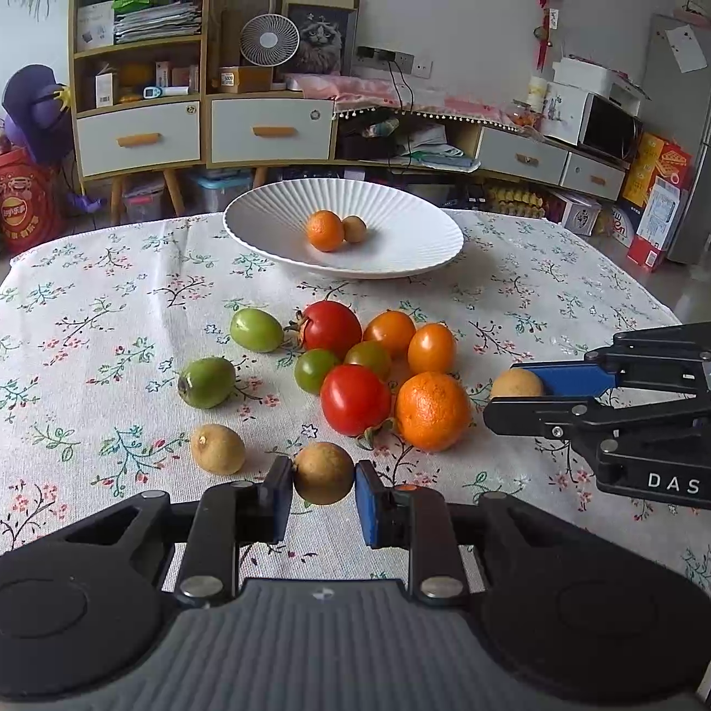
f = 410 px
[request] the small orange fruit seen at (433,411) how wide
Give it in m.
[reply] 0.039
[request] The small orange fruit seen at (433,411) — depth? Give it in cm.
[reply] 18.8
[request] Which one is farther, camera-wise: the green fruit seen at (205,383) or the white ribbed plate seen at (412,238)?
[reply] white ribbed plate
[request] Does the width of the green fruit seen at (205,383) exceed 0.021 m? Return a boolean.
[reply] true
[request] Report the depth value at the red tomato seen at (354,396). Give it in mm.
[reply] 198
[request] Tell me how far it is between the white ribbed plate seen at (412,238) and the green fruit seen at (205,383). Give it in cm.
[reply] 23.8
